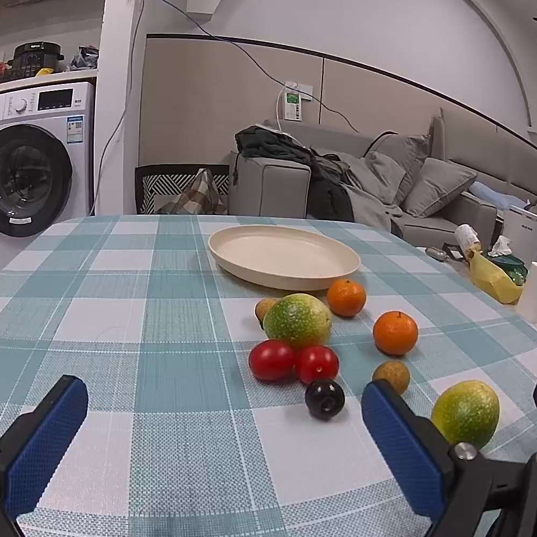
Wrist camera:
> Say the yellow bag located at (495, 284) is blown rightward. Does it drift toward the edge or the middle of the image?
The edge
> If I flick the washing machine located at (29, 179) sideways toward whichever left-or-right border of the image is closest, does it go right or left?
Left
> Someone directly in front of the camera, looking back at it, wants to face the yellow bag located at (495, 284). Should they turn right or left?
Left
